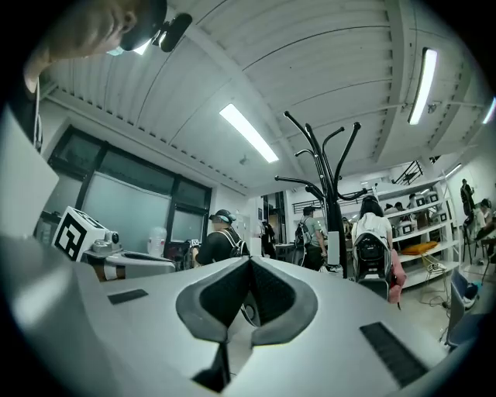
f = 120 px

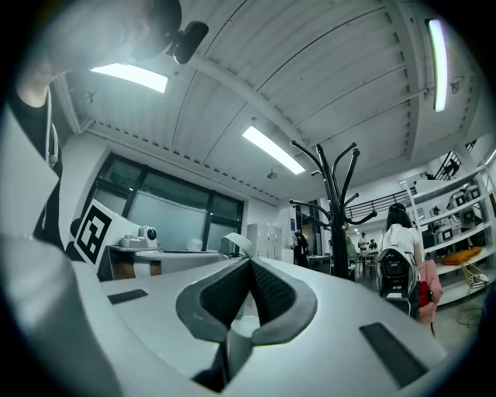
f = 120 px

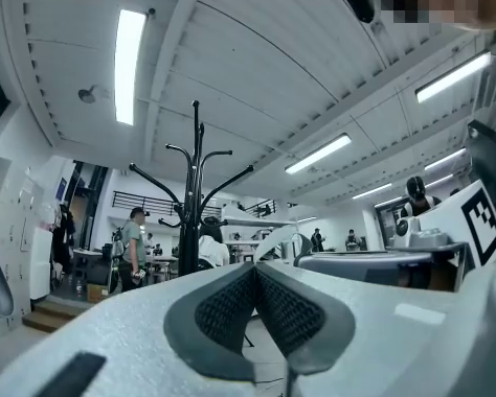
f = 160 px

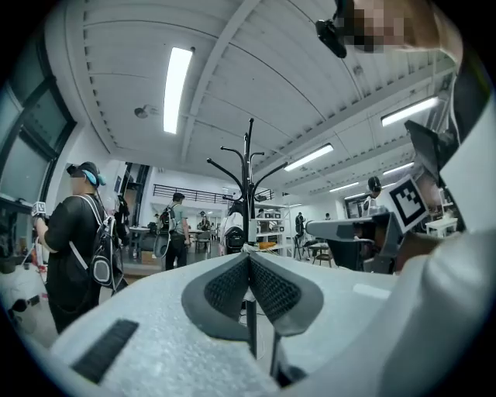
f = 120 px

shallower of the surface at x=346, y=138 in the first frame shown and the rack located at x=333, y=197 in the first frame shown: The rack located at x=333, y=197 in the first frame shown
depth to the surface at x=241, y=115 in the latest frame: 1.62 m
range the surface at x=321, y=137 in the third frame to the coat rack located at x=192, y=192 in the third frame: 2.39 m
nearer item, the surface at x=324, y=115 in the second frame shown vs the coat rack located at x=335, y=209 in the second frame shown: The coat rack located at x=335, y=209 in the second frame shown
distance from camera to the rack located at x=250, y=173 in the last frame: 0.57 m
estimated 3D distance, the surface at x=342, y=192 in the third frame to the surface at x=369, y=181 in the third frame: 0.85 m
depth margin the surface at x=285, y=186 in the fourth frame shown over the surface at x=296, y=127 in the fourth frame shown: 2.27 m
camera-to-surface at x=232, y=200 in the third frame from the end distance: 3.27 m
